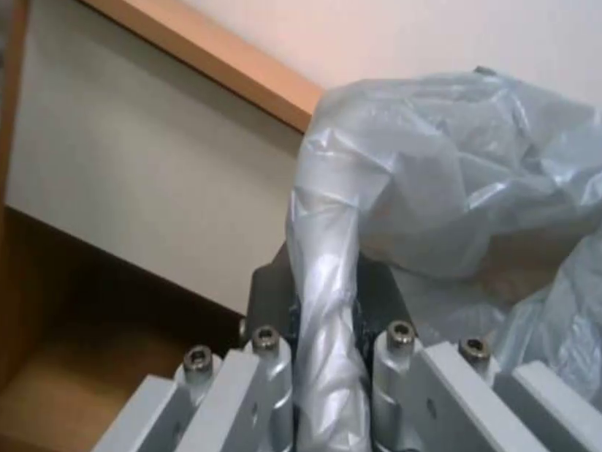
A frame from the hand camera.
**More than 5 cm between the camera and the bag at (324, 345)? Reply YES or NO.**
YES.

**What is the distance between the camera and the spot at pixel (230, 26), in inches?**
Close to 22.6 in.

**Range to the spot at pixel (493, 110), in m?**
About 0.140 m.

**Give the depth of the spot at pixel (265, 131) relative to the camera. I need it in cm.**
30.2 cm or so.

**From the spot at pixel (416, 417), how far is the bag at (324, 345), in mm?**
Roughly 28 mm in a straight line.

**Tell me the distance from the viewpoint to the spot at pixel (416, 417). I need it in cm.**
Looks like 9.1 cm.

